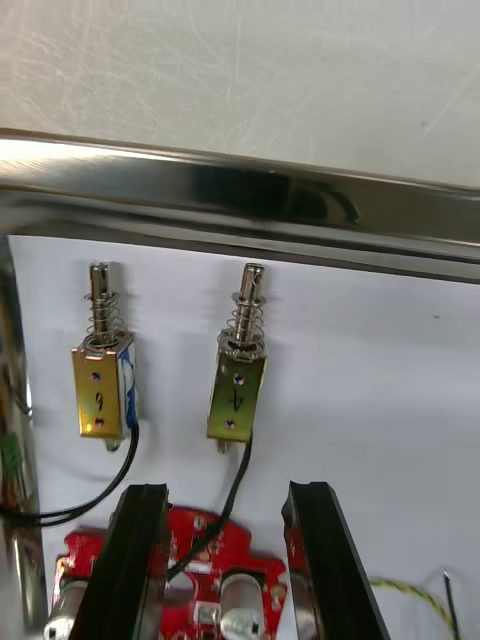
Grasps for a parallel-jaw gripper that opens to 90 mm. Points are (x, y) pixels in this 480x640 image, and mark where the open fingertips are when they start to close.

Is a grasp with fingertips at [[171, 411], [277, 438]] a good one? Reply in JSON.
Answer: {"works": true}

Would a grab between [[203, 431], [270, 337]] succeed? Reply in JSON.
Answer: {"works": false, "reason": "slips"}

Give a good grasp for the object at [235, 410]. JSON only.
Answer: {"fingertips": [[181, 347], [299, 363]]}

